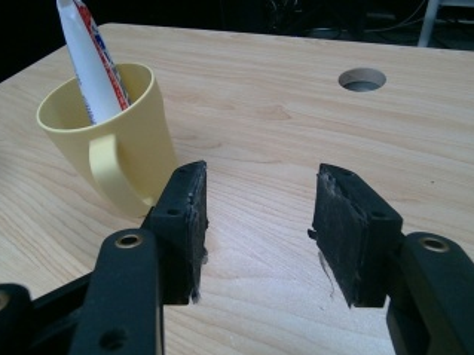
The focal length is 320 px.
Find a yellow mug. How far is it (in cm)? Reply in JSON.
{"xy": [119, 152], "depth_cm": 21.2}
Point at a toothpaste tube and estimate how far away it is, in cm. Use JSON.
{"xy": [106, 97], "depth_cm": 22.0}
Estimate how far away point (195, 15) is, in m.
1.256
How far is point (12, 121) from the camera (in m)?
0.436
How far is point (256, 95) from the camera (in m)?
0.371
